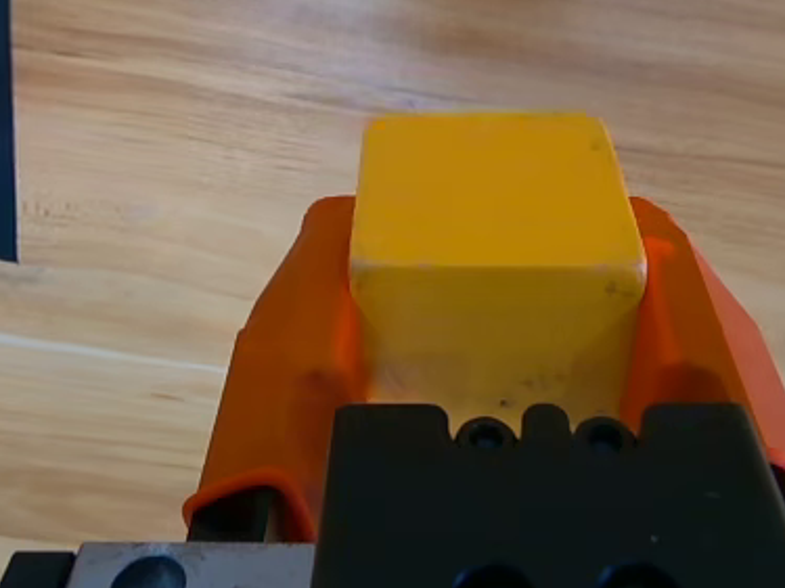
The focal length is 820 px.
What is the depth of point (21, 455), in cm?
27.5
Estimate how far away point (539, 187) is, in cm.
13.0
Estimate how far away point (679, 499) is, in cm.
7.5
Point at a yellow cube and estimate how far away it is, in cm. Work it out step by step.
Position in the image: (492, 241)
Edges: (350, 273), (647, 267)
Apparent size = sqrt((647 - 350)^2 + (273 - 267)^2) = 297 px
Physical size: about 4.3 cm
Distance = focal length * physical size / apparent size = 820 * 4.3 / 297 = 11.9 cm
